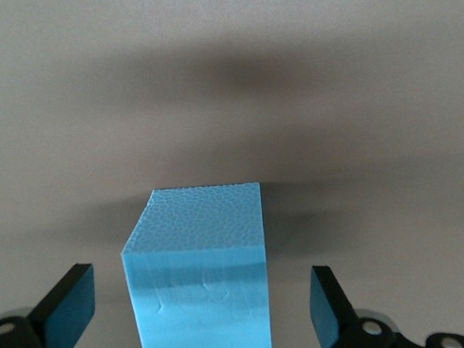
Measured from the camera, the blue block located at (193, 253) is 5.8 in away.
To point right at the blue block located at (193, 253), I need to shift 0.1 in to the left and 0.6 in up.
